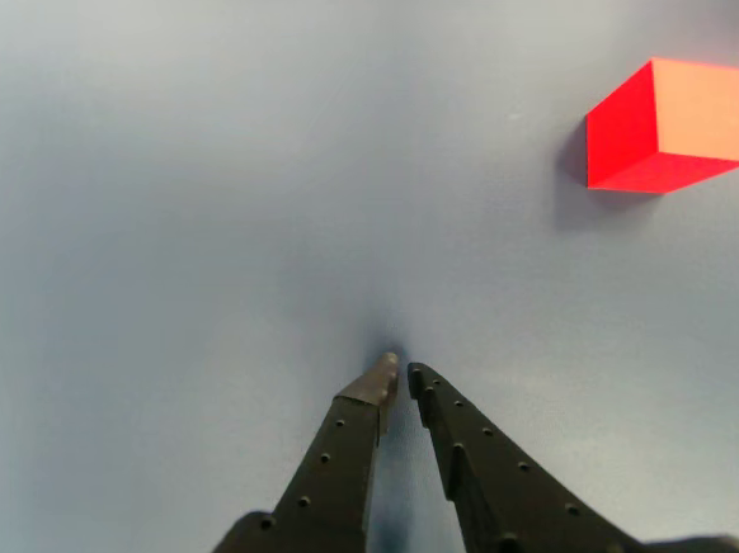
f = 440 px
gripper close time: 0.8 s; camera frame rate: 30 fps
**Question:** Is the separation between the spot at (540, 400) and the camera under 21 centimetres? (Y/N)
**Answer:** Y

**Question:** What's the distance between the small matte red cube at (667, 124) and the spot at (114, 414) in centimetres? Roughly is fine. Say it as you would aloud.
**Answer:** nineteen centimetres

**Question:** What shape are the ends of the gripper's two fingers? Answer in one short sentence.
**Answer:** They taper to narrow tips.

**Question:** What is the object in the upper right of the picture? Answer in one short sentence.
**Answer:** It is a red block with a lighter orange face.

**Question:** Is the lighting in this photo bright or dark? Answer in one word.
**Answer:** Bright

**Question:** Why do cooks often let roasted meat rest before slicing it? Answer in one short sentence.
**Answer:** Resting helps the meat keep more of its juices when it is cut.

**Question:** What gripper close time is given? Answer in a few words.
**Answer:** 0.8 s

